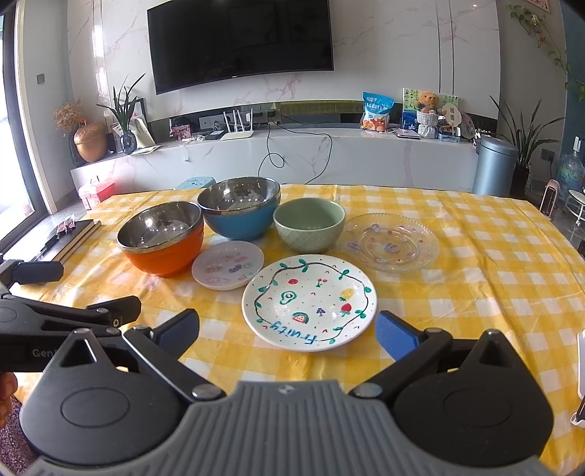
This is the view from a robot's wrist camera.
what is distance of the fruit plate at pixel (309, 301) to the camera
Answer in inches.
11.4
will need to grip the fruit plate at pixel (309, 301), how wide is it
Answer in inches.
5.6
